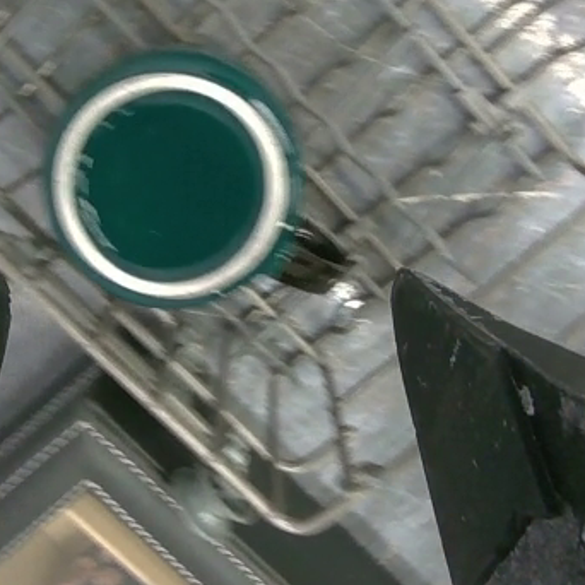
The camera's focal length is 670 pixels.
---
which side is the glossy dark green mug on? Left
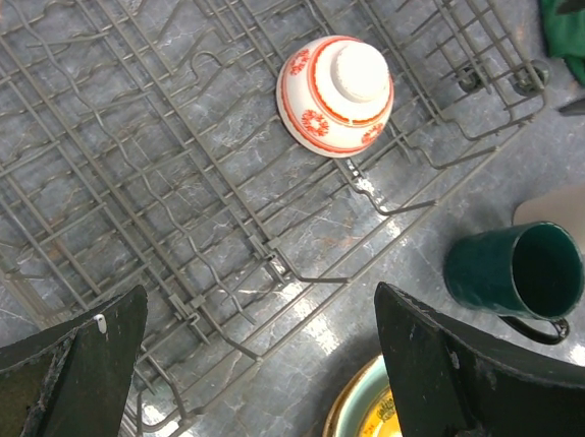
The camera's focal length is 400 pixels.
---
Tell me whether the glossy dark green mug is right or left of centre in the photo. Right
